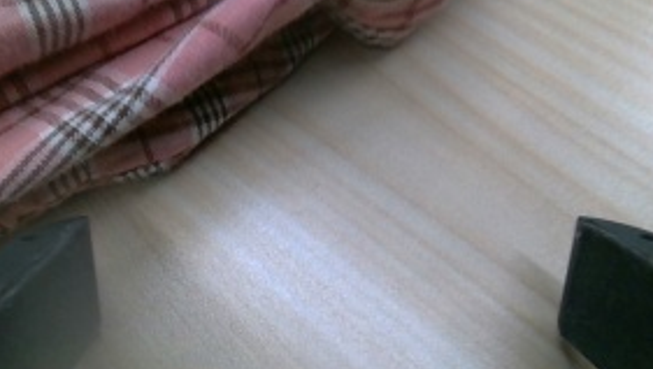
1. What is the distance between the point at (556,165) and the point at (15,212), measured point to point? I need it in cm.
That's roughly 12.0 cm.
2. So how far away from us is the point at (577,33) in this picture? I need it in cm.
It's about 14.5 cm away.
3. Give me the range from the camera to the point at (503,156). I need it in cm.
It's roughly 12.3 cm from the lens.
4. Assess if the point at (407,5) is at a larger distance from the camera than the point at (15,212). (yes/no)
Yes
